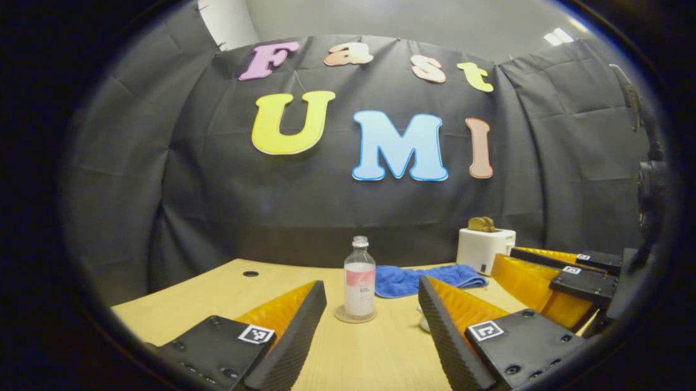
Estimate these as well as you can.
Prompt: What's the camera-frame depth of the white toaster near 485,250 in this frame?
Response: approx. 52.1cm

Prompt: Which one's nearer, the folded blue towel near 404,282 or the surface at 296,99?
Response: the folded blue towel near 404,282

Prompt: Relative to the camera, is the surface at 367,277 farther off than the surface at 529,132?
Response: no

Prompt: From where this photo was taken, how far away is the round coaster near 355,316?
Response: approx. 36.1cm

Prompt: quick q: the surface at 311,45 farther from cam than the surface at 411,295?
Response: yes

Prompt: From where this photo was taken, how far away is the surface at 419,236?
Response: approx. 72.4cm

